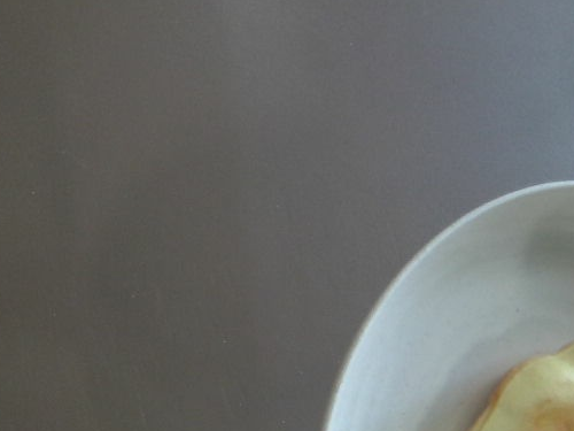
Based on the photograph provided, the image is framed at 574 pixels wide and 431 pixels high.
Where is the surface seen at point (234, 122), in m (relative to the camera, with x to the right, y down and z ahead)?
(-0.029, -0.051, 0.295)

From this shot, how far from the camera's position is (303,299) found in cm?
29.2

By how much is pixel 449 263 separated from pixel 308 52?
0.586 ft

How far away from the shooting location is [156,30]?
11.36 inches

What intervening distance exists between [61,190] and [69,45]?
0.075m

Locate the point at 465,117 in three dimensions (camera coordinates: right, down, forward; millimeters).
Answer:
(114, -62, 345)

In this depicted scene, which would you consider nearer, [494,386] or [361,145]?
[494,386]

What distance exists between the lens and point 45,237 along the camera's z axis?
255mm

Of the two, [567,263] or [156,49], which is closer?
[567,263]

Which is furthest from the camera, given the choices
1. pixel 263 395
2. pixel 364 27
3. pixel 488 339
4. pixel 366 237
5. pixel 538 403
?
pixel 364 27

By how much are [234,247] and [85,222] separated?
0.076 metres

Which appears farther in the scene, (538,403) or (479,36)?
(479,36)

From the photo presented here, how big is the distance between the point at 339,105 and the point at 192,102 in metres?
0.087

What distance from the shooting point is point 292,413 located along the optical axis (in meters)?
0.280

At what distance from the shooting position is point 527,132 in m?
0.359

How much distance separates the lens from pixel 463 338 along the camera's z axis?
0.188 metres

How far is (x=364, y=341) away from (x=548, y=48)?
29.9cm

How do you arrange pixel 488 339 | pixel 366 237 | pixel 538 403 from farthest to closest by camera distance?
pixel 366 237 → pixel 488 339 → pixel 538 403

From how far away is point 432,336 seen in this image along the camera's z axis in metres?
0.184

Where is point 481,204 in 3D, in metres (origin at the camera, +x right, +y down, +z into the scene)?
(0.122, -0.007, 0.337)

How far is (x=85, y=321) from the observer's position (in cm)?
25.5

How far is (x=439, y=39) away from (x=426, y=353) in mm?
235

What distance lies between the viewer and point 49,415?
0.244 meters
